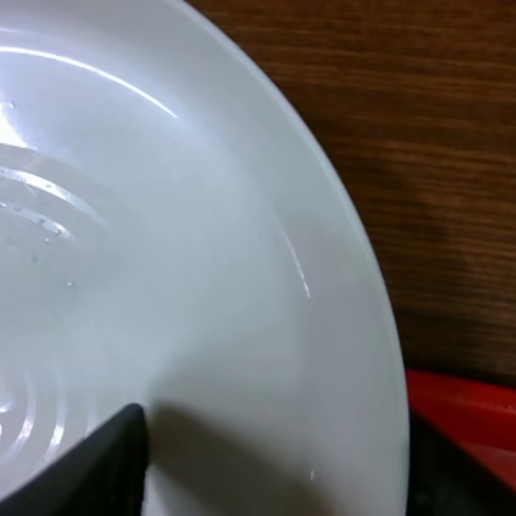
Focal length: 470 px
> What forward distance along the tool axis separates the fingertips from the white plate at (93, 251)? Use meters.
About 0.025 m.
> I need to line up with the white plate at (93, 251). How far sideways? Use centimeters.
4.0 cm to the left.
